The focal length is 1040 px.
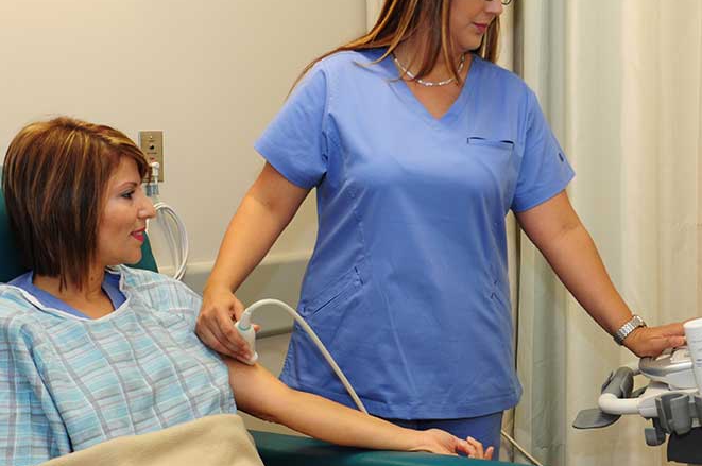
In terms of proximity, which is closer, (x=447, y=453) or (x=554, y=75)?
(x=447, y=453)

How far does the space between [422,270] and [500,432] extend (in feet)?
1.15

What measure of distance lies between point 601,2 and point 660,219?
49cm

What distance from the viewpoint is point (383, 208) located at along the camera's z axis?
1677 mm

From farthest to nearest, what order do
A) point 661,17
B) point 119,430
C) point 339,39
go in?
1. point 339,39
2. point 661,17
3. point 119,430

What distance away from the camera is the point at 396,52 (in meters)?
1.79

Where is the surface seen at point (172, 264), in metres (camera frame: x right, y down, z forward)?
(-0.39, 0.07, 2.28)

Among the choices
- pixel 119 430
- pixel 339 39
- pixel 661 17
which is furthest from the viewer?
pixel 339 39

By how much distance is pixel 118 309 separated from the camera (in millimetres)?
1560

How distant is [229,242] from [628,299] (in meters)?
0.94

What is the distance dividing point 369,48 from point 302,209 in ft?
2.81

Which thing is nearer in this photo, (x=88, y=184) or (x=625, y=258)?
(x=88, y=184)

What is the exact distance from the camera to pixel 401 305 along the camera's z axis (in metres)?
1.70

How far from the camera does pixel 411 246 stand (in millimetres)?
1678

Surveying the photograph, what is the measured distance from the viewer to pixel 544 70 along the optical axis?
2410mm

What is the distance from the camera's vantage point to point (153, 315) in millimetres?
1604

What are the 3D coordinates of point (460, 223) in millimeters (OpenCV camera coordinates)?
(178, -16, 1689)

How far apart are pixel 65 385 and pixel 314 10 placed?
1432 mm

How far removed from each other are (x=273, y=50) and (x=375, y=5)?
324mm

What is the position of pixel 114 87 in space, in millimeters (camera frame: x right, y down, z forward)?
(-485, -298, 2136)

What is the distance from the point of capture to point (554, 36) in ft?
7.91

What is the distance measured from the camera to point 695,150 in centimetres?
220

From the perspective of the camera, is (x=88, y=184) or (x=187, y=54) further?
(x=187, y=54)
